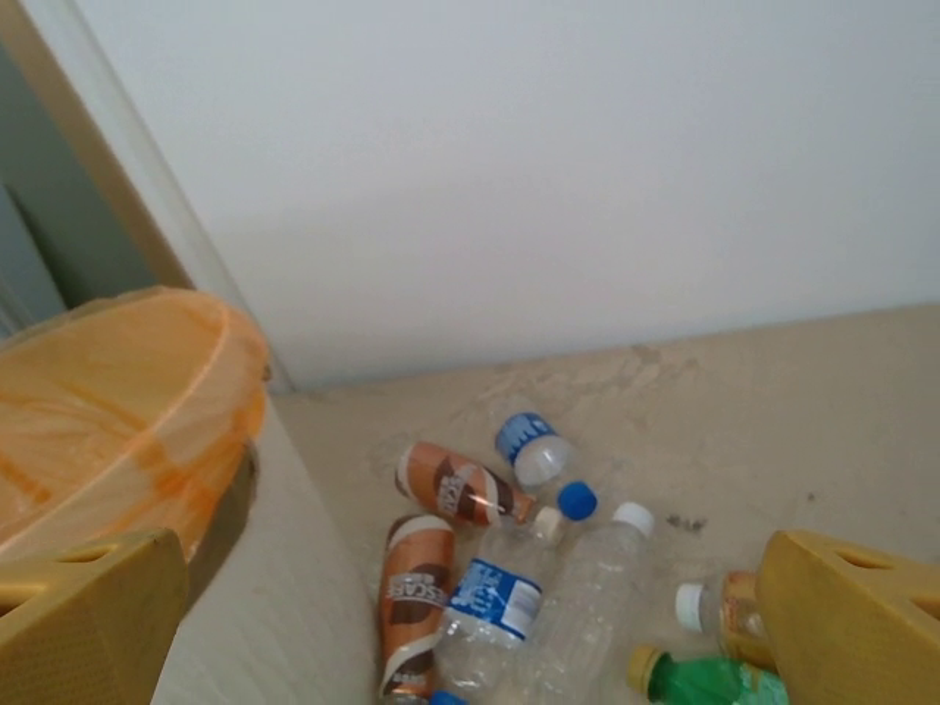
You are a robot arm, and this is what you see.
Input: Are the parallel jaws to the left of the yellow cap at (644, 657)?
Output: Yes
Input: Does the green bottle at (702, 682) show up to the left of the hand in the frame?
Output: No
